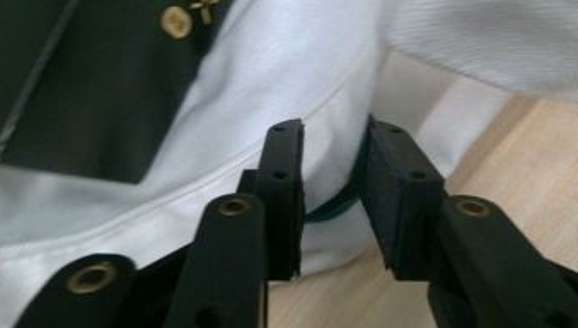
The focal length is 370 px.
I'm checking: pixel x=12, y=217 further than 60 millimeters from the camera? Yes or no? yes
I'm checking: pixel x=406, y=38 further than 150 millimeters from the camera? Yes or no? no
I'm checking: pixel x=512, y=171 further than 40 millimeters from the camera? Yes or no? yes
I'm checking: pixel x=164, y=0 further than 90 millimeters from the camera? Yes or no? yes
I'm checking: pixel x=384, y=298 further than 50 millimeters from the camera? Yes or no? yes
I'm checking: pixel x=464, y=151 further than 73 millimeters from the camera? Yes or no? yes
